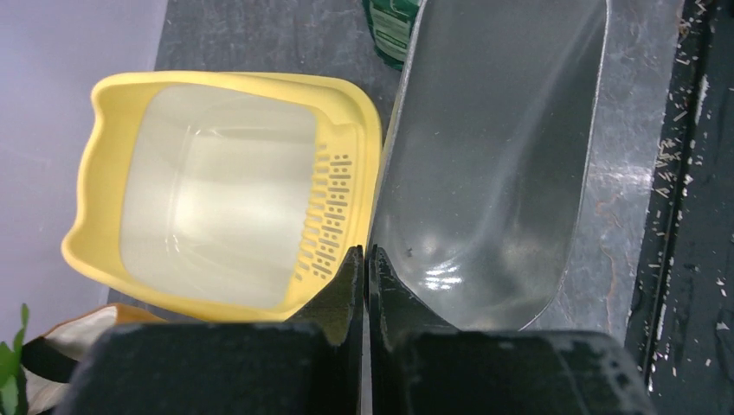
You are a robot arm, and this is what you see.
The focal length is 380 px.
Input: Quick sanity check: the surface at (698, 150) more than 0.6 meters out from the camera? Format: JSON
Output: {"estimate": false}
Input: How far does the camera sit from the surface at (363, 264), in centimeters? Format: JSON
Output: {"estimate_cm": 12.2}
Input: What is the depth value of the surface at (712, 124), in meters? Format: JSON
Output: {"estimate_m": 0.329}
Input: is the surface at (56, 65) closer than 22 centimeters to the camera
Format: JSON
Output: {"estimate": false}
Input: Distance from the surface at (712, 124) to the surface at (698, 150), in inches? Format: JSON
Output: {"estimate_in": 1.0}
